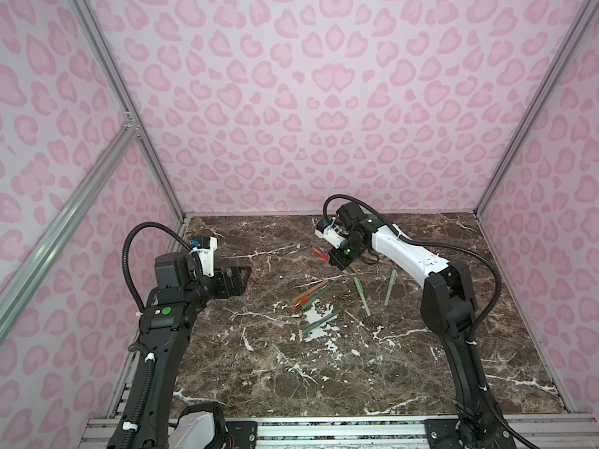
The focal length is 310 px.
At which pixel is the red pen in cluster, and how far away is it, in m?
(297, 306), 0.970 m
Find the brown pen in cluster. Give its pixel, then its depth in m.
(326, 283), 1.026 m
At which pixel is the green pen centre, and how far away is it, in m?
(358, 282), 1.022 m
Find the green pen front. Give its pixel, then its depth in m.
(337, 312), 0.960 m
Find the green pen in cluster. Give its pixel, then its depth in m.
(317, 295), 0.995 m
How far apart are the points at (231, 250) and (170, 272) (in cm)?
54.7
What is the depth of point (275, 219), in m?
1.22
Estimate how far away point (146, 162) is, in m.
1.04
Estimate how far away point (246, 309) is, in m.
0.97
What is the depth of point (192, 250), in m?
0.66
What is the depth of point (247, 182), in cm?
115.8
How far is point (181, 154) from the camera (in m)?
1.07
